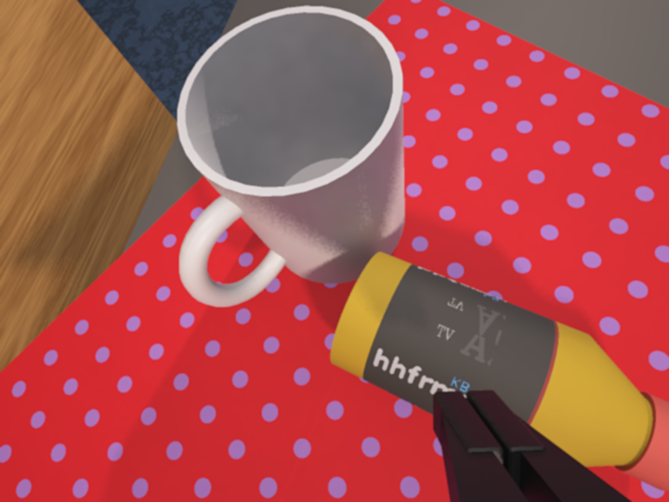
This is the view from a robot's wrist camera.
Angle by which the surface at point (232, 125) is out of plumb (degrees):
0
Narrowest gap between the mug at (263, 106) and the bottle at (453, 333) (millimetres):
5
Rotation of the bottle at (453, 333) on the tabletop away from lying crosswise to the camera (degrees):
26
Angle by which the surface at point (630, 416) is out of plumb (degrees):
60
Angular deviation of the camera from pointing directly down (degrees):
22
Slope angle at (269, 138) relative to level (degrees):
90
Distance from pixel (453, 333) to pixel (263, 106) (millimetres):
128
